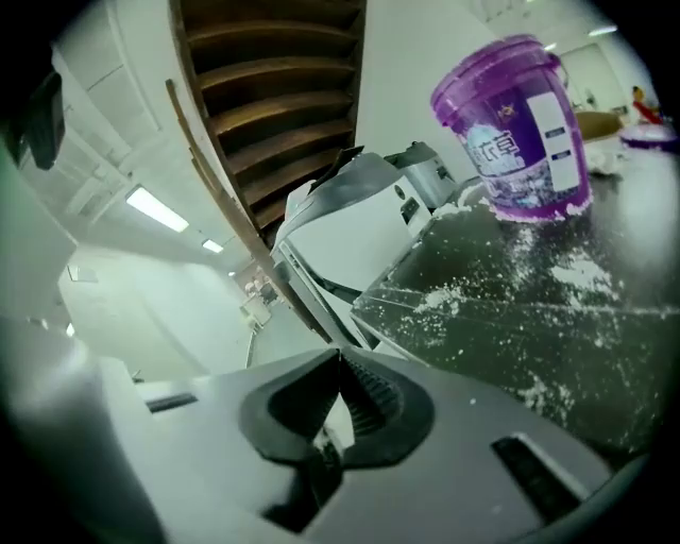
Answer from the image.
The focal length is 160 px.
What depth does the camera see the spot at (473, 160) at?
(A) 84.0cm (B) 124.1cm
(A)

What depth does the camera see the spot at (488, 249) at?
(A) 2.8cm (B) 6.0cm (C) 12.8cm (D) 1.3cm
(C)

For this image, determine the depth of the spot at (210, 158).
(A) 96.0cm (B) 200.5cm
(A)

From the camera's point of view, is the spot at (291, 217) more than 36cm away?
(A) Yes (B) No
(A)

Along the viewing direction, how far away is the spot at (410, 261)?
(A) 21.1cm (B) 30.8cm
(A)

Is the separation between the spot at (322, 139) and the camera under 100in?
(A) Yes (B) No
(A)

